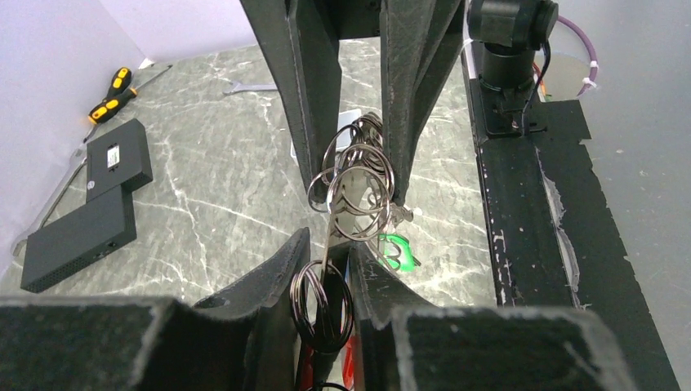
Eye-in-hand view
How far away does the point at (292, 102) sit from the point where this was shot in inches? 4.7 inches
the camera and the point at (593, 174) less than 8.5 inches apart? no
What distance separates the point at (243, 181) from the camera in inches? 20.3 inches
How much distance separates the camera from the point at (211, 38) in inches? 31.2 inches
